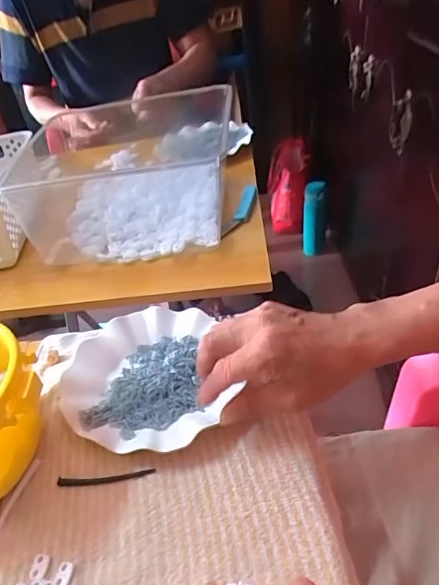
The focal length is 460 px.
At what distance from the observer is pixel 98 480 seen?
372mm

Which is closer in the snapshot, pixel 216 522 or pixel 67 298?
pixel 216 522

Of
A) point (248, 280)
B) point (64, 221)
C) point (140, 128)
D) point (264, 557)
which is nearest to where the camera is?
point (264, 557)

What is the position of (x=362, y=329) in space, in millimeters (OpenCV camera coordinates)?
(111, 31, 375)

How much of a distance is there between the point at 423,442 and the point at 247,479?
0.579 feet

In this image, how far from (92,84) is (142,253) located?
0.874 meters

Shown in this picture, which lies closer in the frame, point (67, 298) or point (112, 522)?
point (112, 522)

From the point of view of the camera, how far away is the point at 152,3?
129.8 centimetres

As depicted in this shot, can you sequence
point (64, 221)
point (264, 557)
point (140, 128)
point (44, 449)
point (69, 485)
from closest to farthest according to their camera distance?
point (264, 557), point (69, 485), point (44, 449), point (64, 221), point (140, 128)

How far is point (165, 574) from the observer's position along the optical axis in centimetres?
31.0

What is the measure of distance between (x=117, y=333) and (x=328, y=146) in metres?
1.055

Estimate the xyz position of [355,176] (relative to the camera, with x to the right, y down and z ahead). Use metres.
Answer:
(0.369, -0.313, 1.372)

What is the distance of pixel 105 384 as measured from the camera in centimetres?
45.9

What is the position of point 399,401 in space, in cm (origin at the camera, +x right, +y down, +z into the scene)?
(17.6, 11.1, 47.0)

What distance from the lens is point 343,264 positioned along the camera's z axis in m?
1.498

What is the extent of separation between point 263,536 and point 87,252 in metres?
0.486

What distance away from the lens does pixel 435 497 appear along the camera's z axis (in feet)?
1.258

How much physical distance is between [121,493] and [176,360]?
5.67 inches

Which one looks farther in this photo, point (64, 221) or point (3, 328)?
point (64, 221)

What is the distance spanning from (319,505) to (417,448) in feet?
0.430

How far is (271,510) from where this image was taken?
343 mm

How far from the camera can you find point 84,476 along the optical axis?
0.378 metres

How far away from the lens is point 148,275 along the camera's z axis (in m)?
0.615
